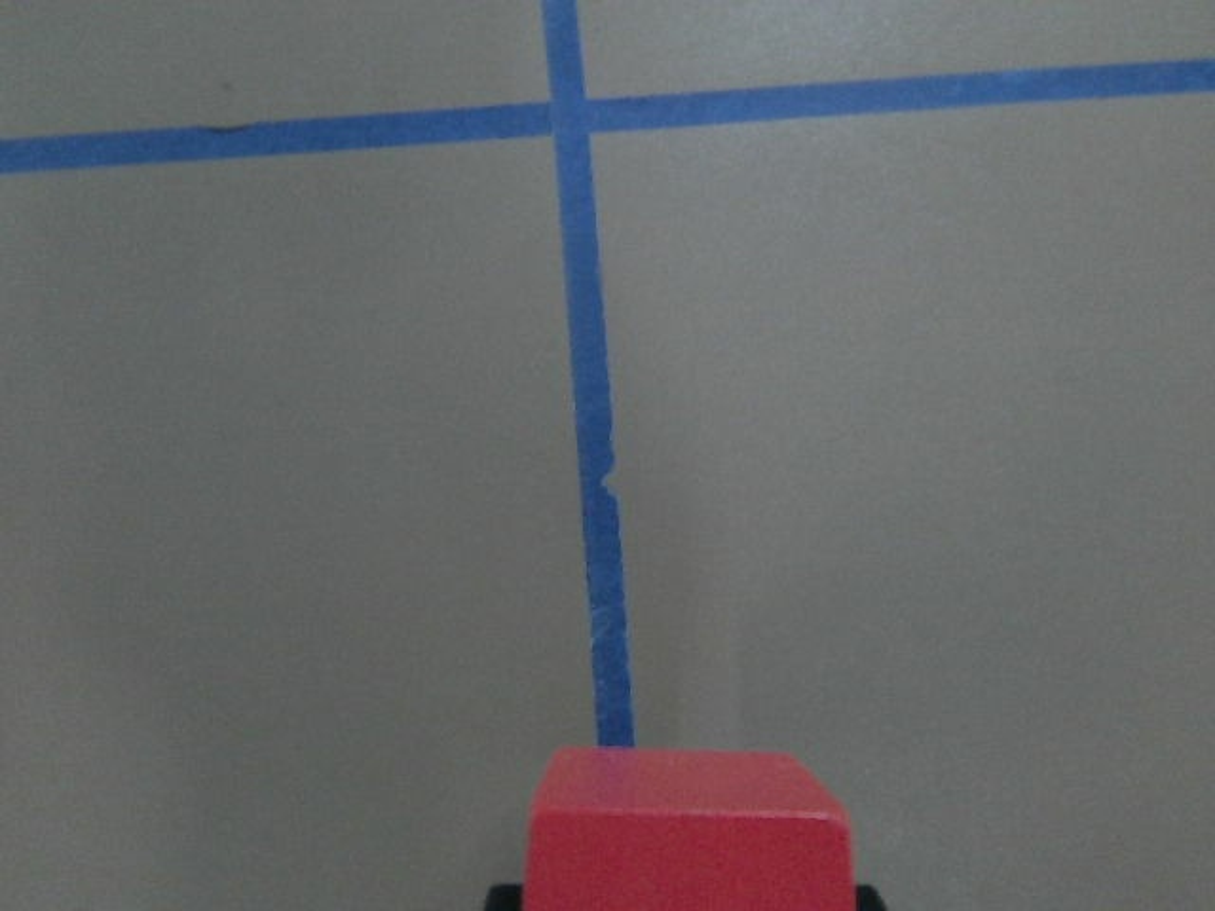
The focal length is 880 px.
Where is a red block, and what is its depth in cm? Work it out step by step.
Pixel: (638, 830)
Edge pixels: (530, 829), (847, 829)
Size in pixels = 847 − 530 = 317 px
True size ≈ 5.1 cm
Distance from the camera = focal length × true size / size in pixels = 880 × 5.1 / 317 = 14.2 cm
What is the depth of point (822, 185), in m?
0.242
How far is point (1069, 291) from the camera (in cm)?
24.0
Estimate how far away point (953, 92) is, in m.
0.245
